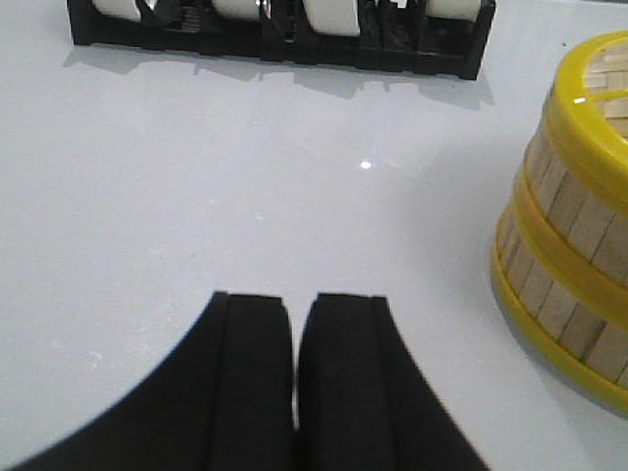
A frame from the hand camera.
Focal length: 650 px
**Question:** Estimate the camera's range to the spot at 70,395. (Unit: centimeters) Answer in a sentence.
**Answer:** Judging by eye, the spot at 70,395 is 35.4 centimeters from the camera.

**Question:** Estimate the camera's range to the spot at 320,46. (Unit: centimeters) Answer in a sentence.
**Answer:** Judging by eye, the spot at 320,46 is 63.1 centimeters from the camera.

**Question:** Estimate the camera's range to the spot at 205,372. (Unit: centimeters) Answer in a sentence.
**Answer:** Judging by eye, the spot at 205,372 is 9.3 centimeters from the camera.

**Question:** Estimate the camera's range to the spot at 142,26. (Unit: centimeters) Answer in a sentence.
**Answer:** Judging by eye, the spot at 142,26 is 62.2 centimeters from the camera.

